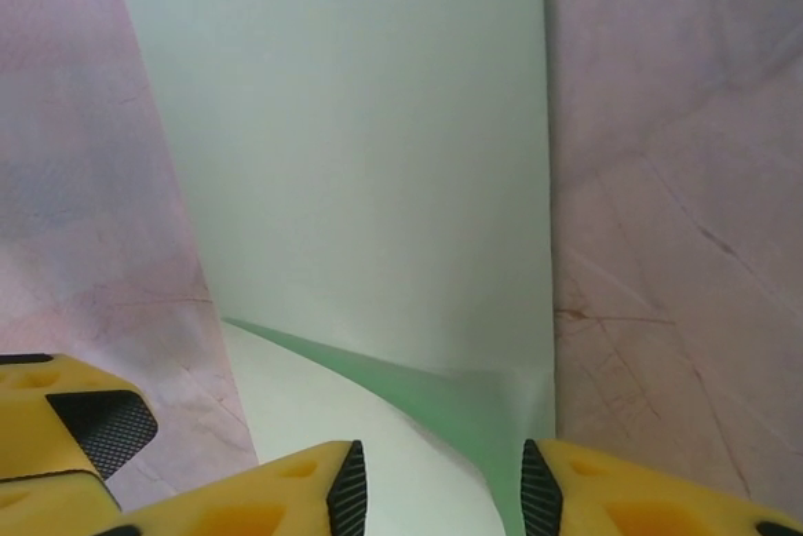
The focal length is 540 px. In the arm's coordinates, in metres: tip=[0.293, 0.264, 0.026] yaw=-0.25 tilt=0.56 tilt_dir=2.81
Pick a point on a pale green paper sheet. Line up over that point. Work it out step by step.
Pale green paper sheet: pixel (347, 79)
Where the gripper would land: (485, 417)
Error right in the picture: about -0.027 m
Error up in the picture: about 0.061 m
Picture right, in the arm's axes = (cos(yaw), sin(yaw)) = (cos(-0.25), sin(-0.25)) = (0.969, -0.247)
Picture up, in the arm's axes = (-sin(yaw), cos(yaw)) = (0.247, 0.969)
Move = error right * picture right + error up * picture up = -0.027 * (0.969, -0.247) + 0.061 * (0.247, 0.969) = (-0.011, 0.066) m
New position = tip + move = (0.293, 0.264) + (-0.011, 0.066) = (0.282, 0.330) m
Distance to move = sqrt((-0.011)^2 + 0.066^2) = 0.067 m
Lined up before moving (within 0.02 m)? 0.067 >= 0.02, so no
